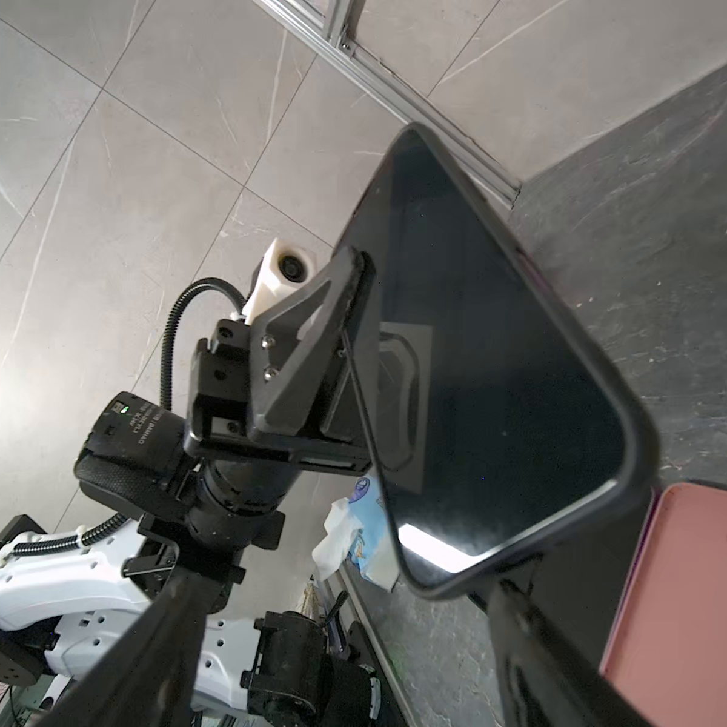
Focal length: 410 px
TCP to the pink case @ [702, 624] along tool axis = 8.7 centimetres
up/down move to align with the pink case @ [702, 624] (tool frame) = 14.4 centimetres down
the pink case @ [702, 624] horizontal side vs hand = Right
